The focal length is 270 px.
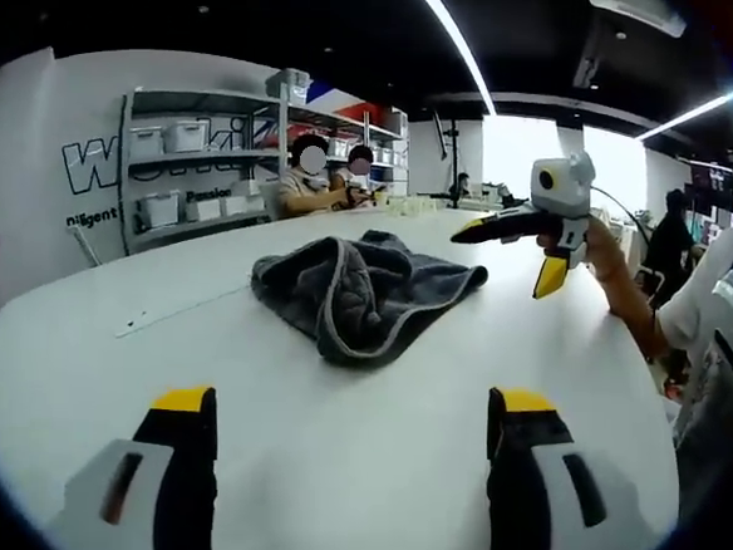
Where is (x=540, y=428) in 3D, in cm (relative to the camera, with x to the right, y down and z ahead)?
(5.6, 5.0, 6.1)

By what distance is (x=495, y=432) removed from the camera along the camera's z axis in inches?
2.87

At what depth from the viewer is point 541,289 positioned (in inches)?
8.20

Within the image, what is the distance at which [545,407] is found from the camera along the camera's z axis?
7.3cm

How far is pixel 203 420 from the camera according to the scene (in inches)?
2.83

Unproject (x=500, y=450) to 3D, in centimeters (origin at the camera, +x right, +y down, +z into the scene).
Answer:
(4.0, 5.3, 6.0)

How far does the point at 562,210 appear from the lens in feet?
0.766

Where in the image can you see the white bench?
(119, 369)

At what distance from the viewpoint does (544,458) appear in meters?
0.048

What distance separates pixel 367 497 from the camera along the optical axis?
3.88 inches

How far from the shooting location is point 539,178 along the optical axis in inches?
9.78
